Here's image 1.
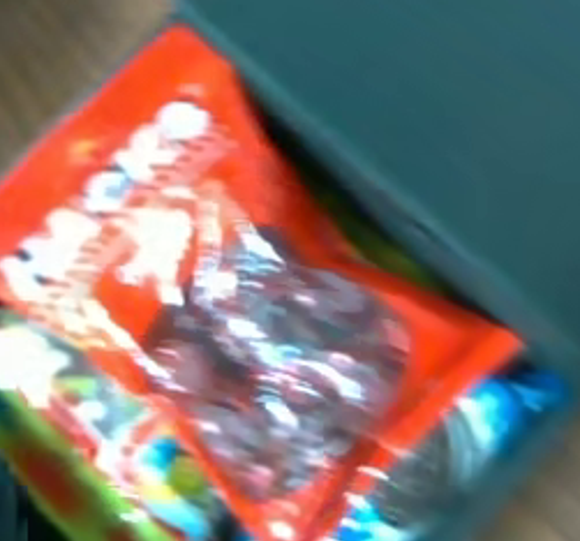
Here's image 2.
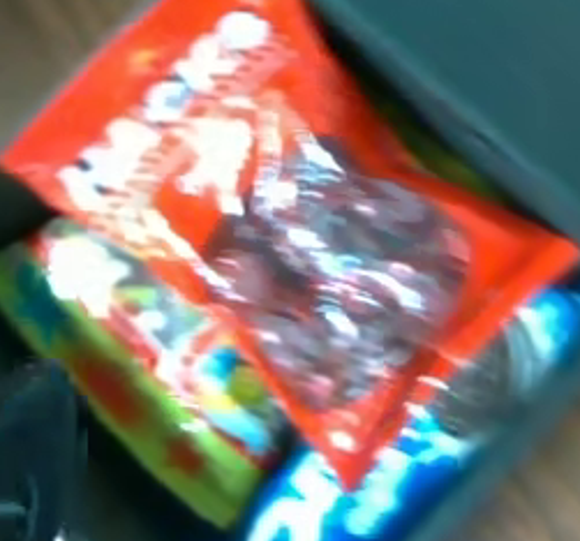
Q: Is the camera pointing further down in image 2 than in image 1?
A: Yes.
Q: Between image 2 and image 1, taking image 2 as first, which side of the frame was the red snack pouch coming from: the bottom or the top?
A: The top.
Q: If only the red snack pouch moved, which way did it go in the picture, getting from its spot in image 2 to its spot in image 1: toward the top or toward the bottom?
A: Toward the bottom.
